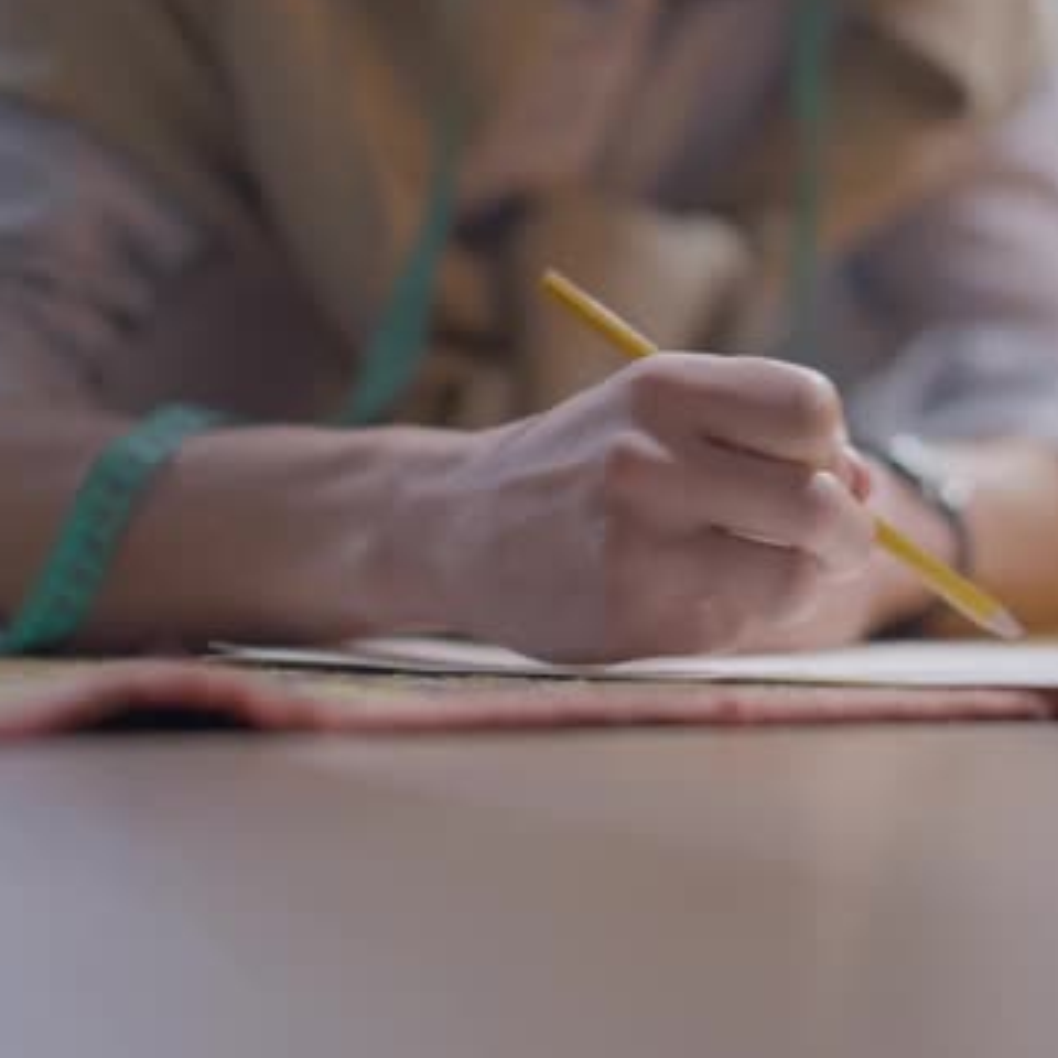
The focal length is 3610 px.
- Can you measure the teal measuring tape at pixel (54,580) to the wristwatch at pixel (937,487)? (in centimeters)
- About 27.6 cm
- Compute the depth of the white paper page in camera coordinates. (in centimeters)
- About 89.0 cm
- Please tell me the depth of the yellow pencil at pixel (887,533) as seen from the camera. (in centimeters)
- About 89.0 cm
